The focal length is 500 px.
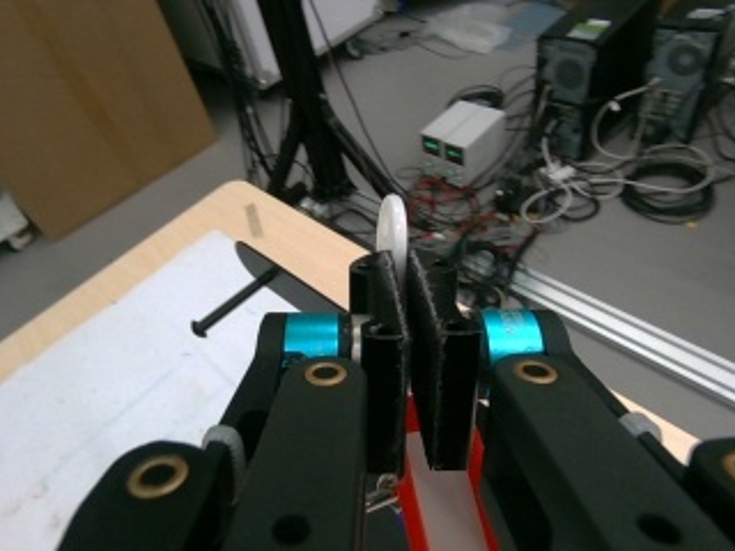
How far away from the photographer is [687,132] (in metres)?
1.418

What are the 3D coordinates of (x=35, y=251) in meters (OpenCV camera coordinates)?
(-1.209, -0.087, 1.756)

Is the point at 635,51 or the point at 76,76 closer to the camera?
the point at 635,51

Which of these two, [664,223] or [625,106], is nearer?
[664,223]

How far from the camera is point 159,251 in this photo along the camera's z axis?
0.584m

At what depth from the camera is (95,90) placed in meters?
1.629

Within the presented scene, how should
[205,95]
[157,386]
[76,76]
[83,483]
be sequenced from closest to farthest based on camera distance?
[83,483], [157,386], [76,76], [205,95]

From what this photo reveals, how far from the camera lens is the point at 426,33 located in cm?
233.9

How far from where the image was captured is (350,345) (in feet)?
0.288

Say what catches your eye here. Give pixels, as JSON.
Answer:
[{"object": "white ring", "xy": [391, 230]}]

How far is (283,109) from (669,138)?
1425mm

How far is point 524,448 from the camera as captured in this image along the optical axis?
2.44 inches

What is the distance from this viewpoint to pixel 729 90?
5.050 feet

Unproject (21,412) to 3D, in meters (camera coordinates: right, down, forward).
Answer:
(-0.314, 0.124, 0.437)

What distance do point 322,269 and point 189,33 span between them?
2039 mm

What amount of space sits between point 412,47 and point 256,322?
7.022 feet

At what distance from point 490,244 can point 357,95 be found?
1.058 meters

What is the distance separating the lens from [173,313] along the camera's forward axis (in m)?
0.484
